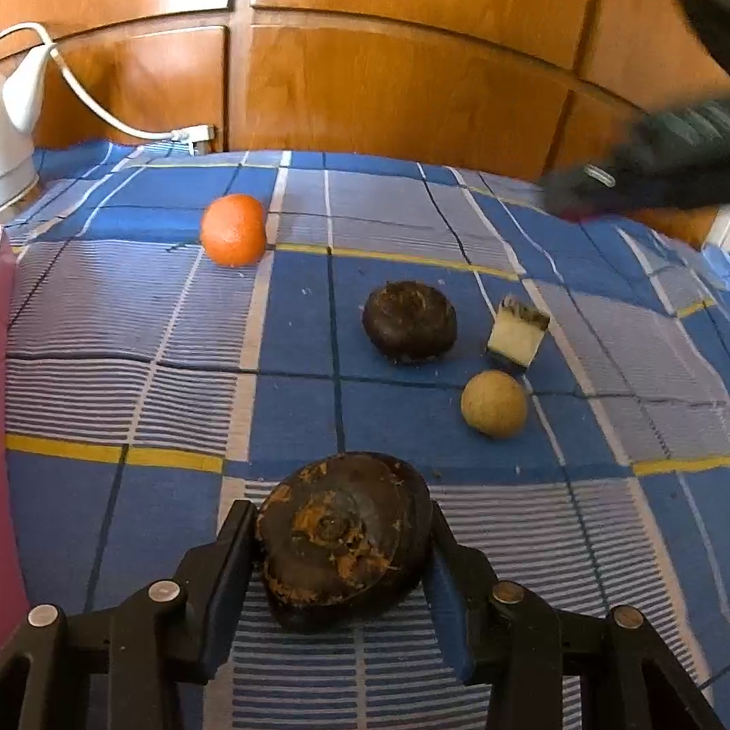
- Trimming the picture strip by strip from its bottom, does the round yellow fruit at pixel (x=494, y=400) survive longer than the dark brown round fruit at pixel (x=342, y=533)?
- yes
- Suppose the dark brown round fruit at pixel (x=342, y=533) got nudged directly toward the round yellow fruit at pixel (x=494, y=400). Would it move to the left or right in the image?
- right
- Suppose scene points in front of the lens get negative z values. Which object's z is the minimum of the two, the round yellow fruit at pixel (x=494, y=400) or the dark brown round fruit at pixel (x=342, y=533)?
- the round yellow fruit
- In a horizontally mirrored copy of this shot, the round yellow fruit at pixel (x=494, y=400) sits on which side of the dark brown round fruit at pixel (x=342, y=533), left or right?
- left
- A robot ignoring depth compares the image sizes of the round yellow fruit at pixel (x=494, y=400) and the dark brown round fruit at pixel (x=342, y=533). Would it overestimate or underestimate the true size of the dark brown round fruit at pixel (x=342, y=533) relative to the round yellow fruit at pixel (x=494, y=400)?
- overestimate
